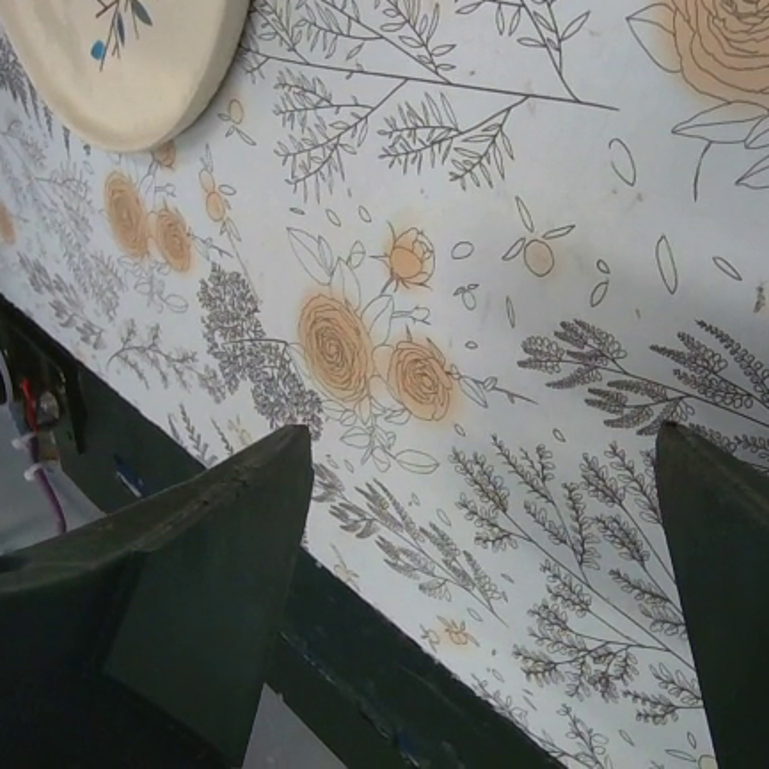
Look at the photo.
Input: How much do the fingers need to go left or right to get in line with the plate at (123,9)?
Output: left 13.2 cm
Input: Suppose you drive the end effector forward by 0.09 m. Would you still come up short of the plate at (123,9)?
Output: yes
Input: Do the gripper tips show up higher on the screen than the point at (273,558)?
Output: yes
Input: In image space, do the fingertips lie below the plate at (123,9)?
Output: yes
